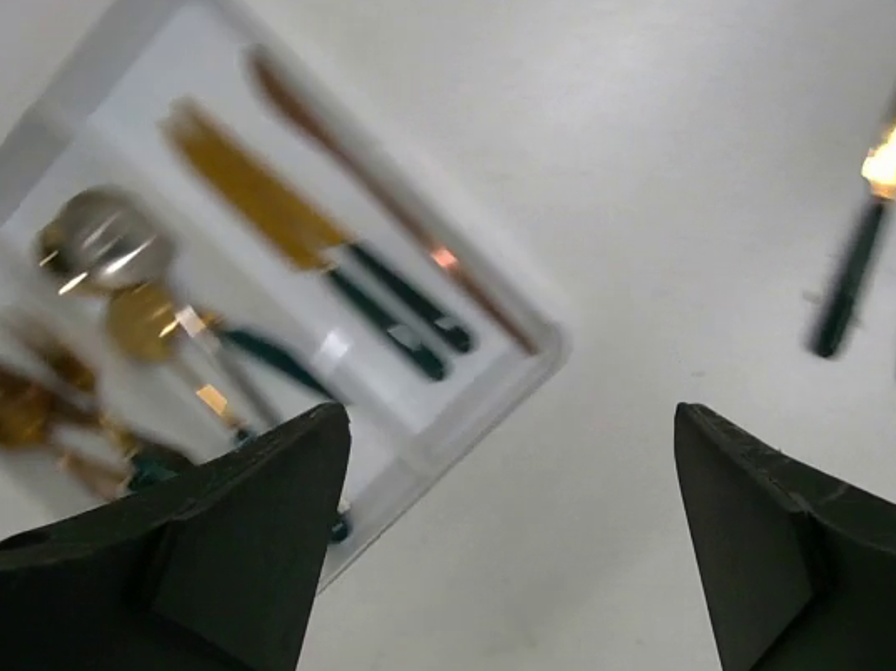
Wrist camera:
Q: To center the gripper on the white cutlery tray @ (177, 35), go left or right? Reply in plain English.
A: My answer: left.
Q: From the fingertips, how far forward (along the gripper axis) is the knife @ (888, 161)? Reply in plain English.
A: Approx. 19.7 cm.
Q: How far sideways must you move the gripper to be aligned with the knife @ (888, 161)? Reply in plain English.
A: 18.7 cm right or so.
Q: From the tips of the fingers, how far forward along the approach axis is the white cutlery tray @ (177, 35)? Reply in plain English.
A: Estimated 24.8 cm.
